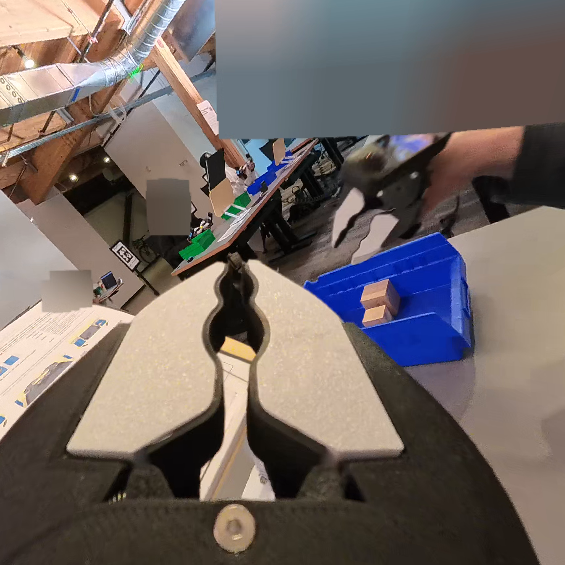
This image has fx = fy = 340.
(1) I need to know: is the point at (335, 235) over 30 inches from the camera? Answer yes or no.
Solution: No
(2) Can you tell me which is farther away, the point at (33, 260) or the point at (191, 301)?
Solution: point at (33, 260)
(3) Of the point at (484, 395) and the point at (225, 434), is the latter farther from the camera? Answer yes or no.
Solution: No
